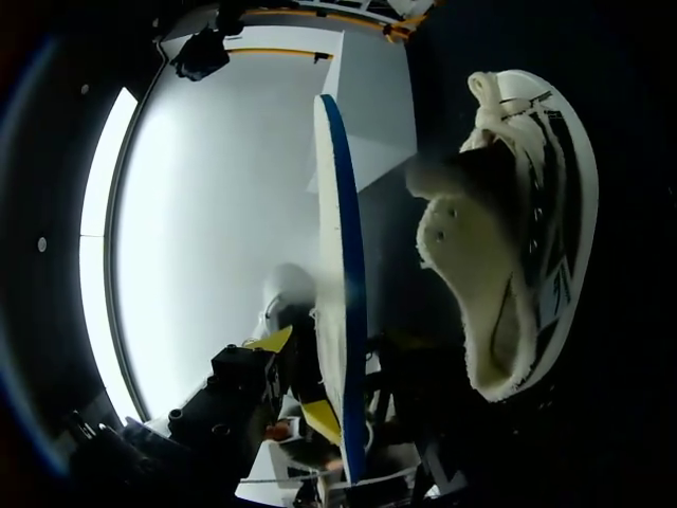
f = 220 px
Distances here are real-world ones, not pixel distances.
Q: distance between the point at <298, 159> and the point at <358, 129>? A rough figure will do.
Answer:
~1.27 m
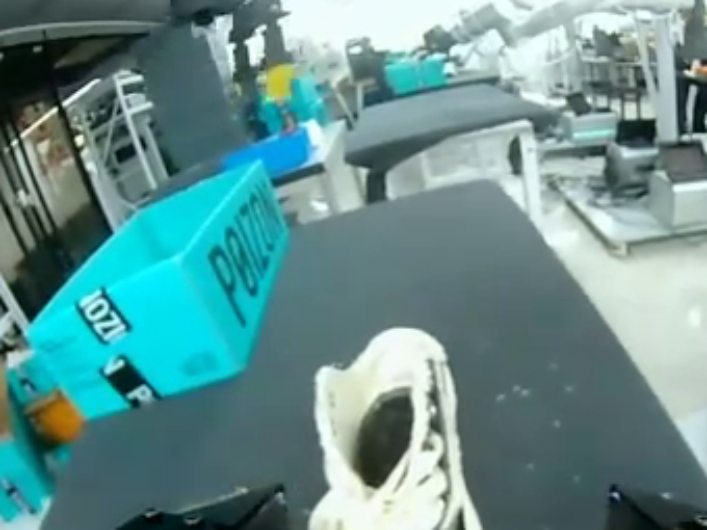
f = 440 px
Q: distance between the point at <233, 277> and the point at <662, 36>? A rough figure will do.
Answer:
~2.11 m
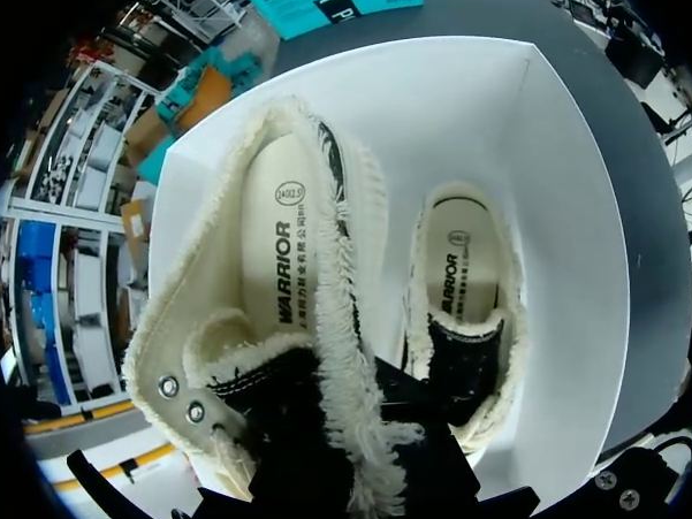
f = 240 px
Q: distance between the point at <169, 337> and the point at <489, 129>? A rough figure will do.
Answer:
~0.31 m
